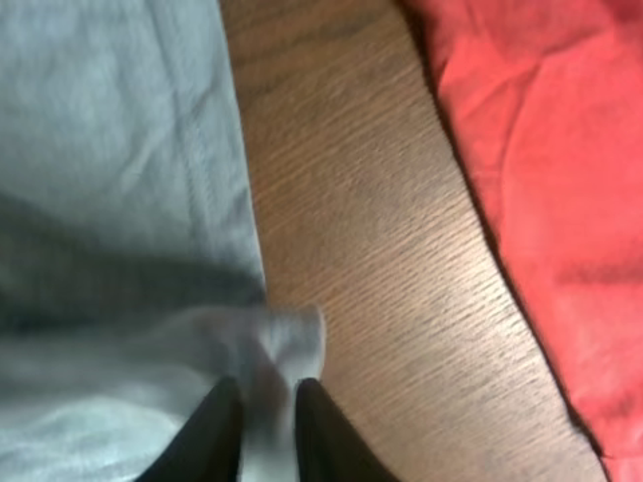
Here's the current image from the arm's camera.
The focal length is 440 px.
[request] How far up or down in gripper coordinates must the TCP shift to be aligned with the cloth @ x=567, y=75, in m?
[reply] Go 0.061 metres up.
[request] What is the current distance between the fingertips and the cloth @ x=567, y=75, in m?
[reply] Around 0.149 metres to the cloth @ x=567, y=75.
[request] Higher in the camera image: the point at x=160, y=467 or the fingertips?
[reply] The fingertips are higher in the camera image.
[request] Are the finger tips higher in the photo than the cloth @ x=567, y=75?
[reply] No.
